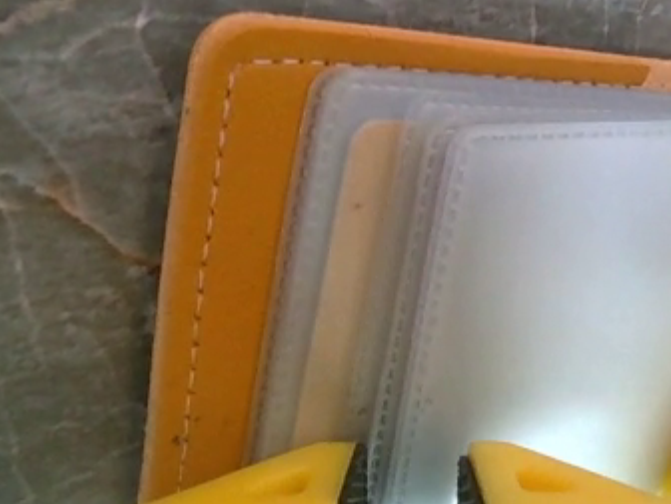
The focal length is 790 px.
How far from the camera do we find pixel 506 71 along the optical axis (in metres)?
0.089

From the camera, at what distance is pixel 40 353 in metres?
0.082

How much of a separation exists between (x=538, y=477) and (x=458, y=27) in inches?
1.95

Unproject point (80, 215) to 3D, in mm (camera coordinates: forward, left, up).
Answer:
(77, 24, 4)

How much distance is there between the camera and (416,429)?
94 millimetres

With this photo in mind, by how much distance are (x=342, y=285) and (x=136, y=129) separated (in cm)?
2.7

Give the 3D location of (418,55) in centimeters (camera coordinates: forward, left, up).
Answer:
(8.2, -0.9, 2.1)

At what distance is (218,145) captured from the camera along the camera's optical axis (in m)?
0.078

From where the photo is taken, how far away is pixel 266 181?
0.265ft

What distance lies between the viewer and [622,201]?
0.301ft

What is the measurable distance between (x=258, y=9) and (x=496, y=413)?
2.19 inches

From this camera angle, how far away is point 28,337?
0.263 feet

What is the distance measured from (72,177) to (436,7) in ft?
0.138

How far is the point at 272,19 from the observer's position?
2.95 inches

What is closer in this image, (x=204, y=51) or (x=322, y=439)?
(x=204, y=51)
